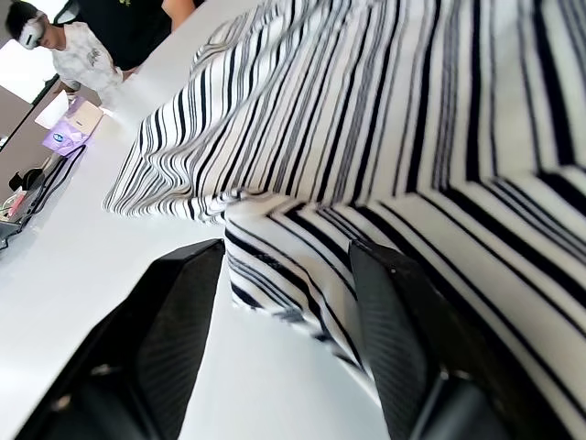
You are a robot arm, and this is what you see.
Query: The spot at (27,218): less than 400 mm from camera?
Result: no
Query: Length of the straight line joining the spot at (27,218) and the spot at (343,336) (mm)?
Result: 856
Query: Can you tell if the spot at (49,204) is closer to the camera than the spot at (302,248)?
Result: no
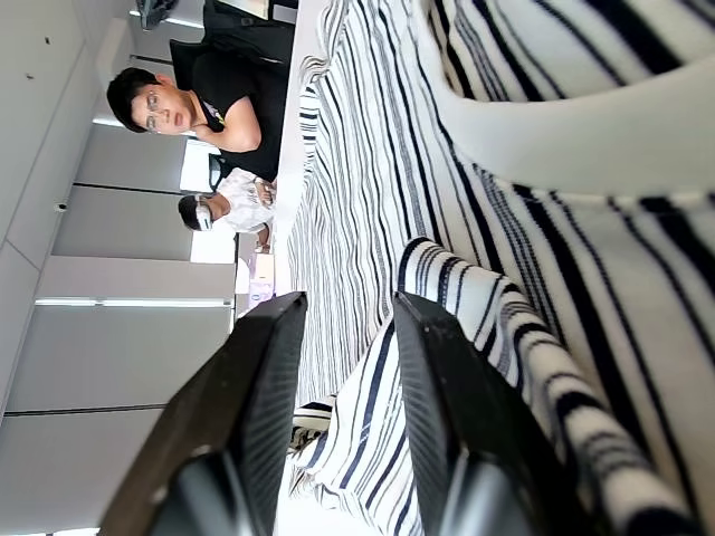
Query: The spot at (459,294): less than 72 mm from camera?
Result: no
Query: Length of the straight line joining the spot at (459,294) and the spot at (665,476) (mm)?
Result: 62
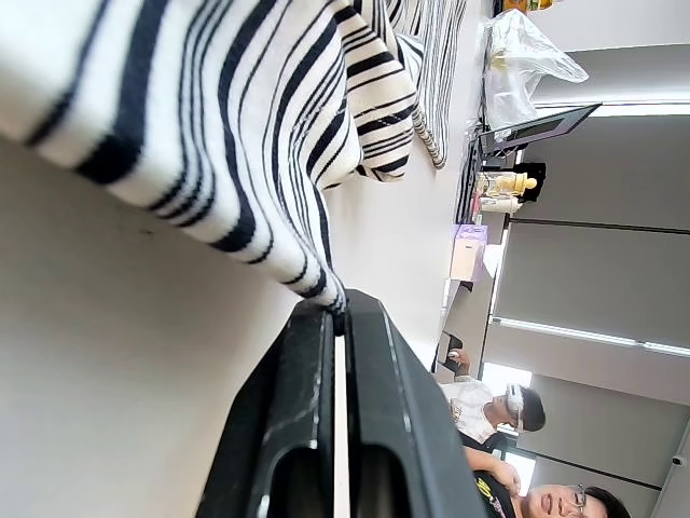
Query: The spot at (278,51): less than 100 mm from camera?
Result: yes
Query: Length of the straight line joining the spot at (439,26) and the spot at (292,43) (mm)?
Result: 284
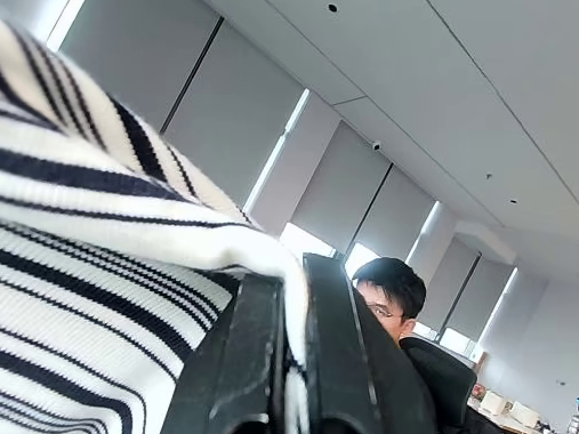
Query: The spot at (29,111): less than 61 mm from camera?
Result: no
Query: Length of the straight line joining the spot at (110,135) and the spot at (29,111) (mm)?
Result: 17
